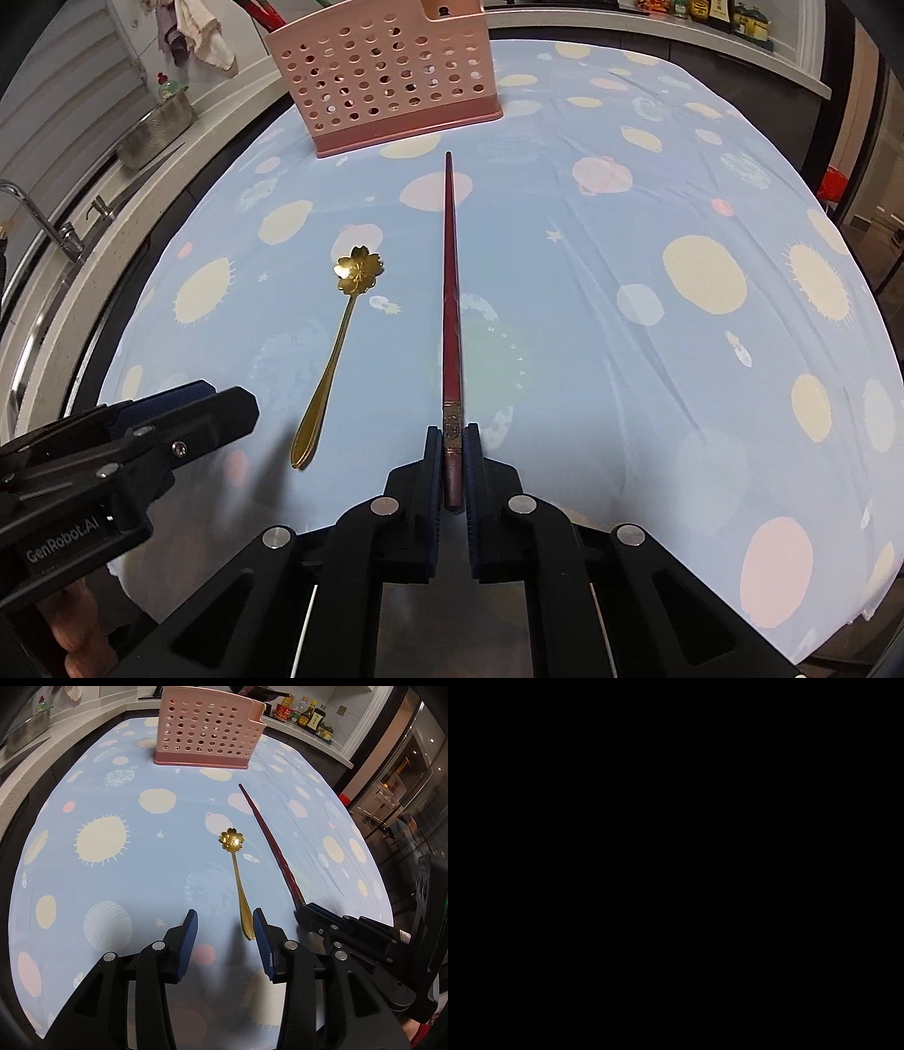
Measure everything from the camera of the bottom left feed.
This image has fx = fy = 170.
Which is at less depth: the point at (348, 842) or the point at (146, 768)?
[A] the point at (146, 768)
[B] the point at (348, 842)
Answer: [A]
How far is the chopstick at (271, 842) from where the picture was taken?
[A] 47.0 cm
[B] 21.4 cm
[C] 226.3 cm
[D] 103.1 cm
Answer: [B]
Nearer to camera: the holder at (207, 731), or the point at (256, 758)?
[A] the holder at (207, 731)
[B] the point at (256, 758)
Answer: [A]
depth check: the point at (95, 825) beyond the point at (205, 991)?
[A] Yes
[B] No
Answer: [A]
Work out how far the point at (301, 807) is from the camera's viewpoint.
[A] 57.3 cm
[B] 28.5 cm
Answer: [B]
Can you tell how far the point at (333, 821) is from the camera?
[A] 30.4 cm
[B] 135.8 cm
[C] 82.5 cm
[D] 50.1 cm
Answer: [A]
The point at (256, 758) from the point at (333, 821), distance?
[A] 106.6 cm
[B] 22.8 cm
[C] 49.3 cm
[D] 10.5 cm
Answer: [B]
Estimate the real-world distance between the chopstick at (271, 842) and the holder at (207, 731).
[A] 20.4 cm
[B] 10.4 cm
[C] 14.5 cm
Answer: [A]
